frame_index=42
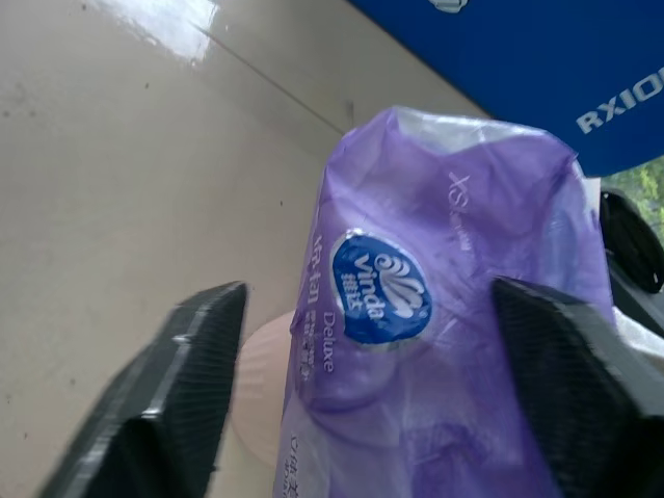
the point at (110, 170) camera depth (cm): 20.0
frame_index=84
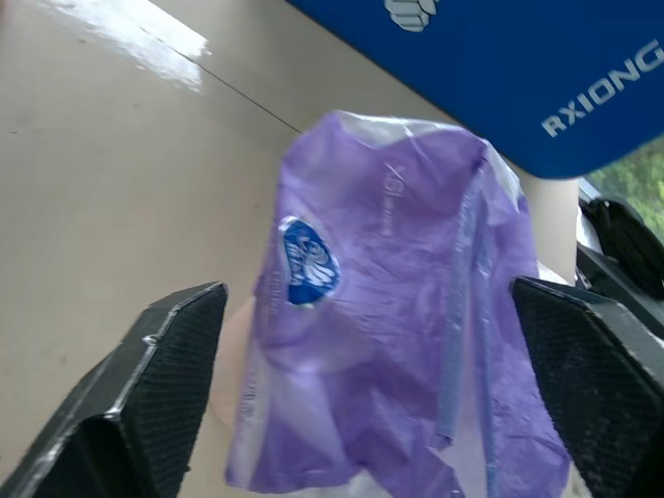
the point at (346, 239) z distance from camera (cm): 12.6
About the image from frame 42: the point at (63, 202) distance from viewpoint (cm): 18.6
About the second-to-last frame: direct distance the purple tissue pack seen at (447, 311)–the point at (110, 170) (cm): 17.8
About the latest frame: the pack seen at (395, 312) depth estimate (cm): 11.5
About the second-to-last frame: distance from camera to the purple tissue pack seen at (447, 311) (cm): 10.2
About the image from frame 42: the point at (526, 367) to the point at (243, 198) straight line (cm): 17.9
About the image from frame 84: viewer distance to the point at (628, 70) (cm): 28.3
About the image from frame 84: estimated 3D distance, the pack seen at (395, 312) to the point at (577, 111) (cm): 30.3
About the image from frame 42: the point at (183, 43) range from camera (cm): 23.9
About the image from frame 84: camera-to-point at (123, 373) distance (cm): 6.3
